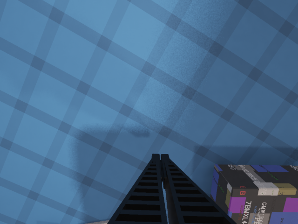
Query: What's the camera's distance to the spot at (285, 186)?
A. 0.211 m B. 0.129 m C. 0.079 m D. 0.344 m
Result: B
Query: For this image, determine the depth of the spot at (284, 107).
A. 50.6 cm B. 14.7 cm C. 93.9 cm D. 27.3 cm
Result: B
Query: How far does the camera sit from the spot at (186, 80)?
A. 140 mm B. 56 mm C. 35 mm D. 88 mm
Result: A
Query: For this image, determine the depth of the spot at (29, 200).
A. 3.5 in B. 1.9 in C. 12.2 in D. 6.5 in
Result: D
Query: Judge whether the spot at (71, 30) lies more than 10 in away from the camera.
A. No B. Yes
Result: A
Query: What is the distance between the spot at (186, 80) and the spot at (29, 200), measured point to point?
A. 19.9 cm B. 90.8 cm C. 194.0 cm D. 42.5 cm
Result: A
